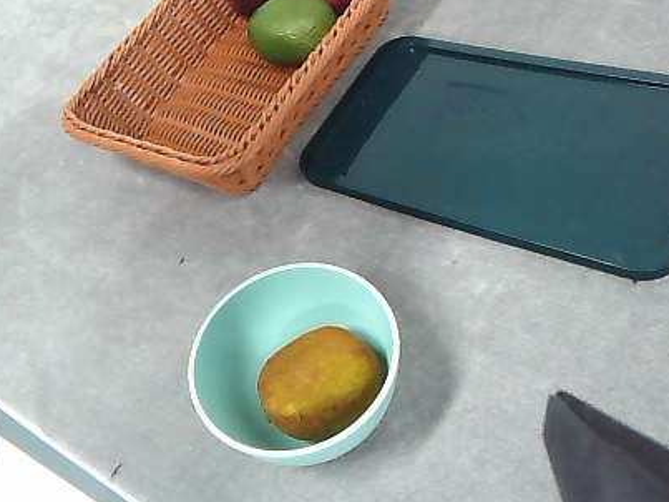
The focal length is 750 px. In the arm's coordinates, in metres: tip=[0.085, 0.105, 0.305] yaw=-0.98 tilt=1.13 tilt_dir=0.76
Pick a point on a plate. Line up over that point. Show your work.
Plate: pixel (522, 147)
Spot straight below the gripper: below the image
Gap right in the image ≈ 0.087 m
Gap up in the image ≈ 0.331 m
Image right, in the arm's axes = (cos(yaw), sin(yaw)) = (cos(-0.98), sin(-0.98)) = (0.557, -0.830)
Image up, in the arm's axes = (-sin(yaw), cos(yaw)) = (0.830, 0.557)
Move = gap right × image right + gap up × image up = 0.087 × (0.557, -0.830) + 0.331 × (0.830, 0.557) = (0.323, 0.112) m
Target = tip + move = (0.085, 0.105) + (0.323, 0.112) = (0.408, 0.217) m
Length of the move = √(0.323² + 0.112²) = 0.342 m
Lined up before the move (within 0.02 m)? 0.342 ≥ 0.02, so no
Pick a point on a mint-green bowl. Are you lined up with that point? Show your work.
Mint-green bowl: pixel (218, 369)
Spot straight below the gripper: below the image
Gap right in the image ≈ -0.116 m
Gap up in the image ≈ 0.175 m
Image right, in the arm's axes = (cos(yaw), sin(yaw)) = (cos(-0.98), sin(-0.98)) = (0.557, -0.830)
Image up, in the arm's axes = (-sin(yaw), cos(yaw)) = (0.830, 0.557)
Move = gap right × image right + gap up × image up = -0.116 × (0.557, -0.830) + 0.175 × (0.830, 0.557) = (0.081, 0.194) m
Target = tip + move = (0.085, 0.105) + (0.081, 0.194) = (0.166, 0.299) m
Length of the move = √(0.081² + 0.194²) = 0.210 m
Lined up (within 0.02 m)? 0.210 ≥ 0.02, so no
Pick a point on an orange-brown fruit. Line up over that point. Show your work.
Orange-brown fruit: pixel (321, 383)
Spot straight below the gripper: below the image
Gap right in the image ≈ -0.053 m
Gap up in the image ≈ 0.152 m
Image right, in the arm's axes = (cos(yaw), sin(yaw)) = (cos(-0.98), sin(-0.98)) = (0.557, -0.830)
Image up, in the arm's axes = (-sin(yaw), cos(yaw)) = (0.830, 0.557)
Move = gap right × image right + gap up × image up = -0.053 × (0.557, -0.830) + 0.152 × (0.830, 0.557) = (0.097, 0.129) m
Target = tip + move = (0.085, 0.105) + (0.097, 0.129) = (0.182, 0.234) m
Length of the move = √(0.097² + 0.129²) = 0.161 m
Lined up before the move (within 0.02 m)? 0.161 ≥ 0.02, so no
